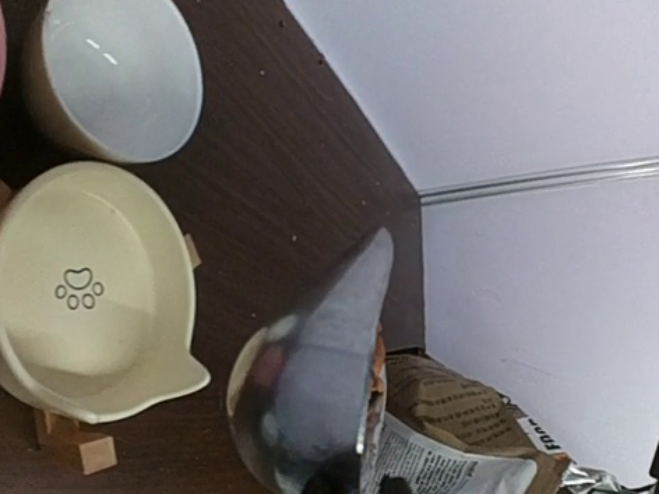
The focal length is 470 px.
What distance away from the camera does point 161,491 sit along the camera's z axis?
275 millimetres

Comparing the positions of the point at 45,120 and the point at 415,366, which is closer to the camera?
the point at 45,120

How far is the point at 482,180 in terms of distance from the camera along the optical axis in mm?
1002

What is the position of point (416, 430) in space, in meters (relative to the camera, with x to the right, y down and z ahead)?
(0.078, 0.165, 0.396)

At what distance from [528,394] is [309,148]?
65.1 centimetres

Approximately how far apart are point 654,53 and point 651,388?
61.3 centimetres

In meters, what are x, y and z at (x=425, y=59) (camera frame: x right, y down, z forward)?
(0.143, -0.285, 0.665)

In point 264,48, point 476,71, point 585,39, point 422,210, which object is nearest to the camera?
point 264,48

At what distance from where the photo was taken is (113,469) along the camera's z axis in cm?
24.6

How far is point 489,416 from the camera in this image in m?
0.41

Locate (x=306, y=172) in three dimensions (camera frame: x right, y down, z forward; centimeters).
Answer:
(-2.7, -8.6, 54.0)

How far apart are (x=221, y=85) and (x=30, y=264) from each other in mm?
265

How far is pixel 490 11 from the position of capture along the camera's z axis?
1.853 ft

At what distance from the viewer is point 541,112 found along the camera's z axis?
76.2cm

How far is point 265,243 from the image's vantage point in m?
0.44

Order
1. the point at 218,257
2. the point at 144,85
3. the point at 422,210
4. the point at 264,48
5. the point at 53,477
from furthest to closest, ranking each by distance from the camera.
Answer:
1. the point at 422,210
2. the point at 264,48
3. the point at 218,257
4. the point at 144,85
5. the point at 53,477

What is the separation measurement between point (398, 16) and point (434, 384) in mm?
475

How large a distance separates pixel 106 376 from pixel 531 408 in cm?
83.0

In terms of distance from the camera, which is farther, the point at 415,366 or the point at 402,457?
the point at 415,366

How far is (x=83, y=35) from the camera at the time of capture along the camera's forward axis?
0.23 metres

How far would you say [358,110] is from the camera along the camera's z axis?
28.77 inches

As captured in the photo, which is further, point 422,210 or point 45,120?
point 422,210

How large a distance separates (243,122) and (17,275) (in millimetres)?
285
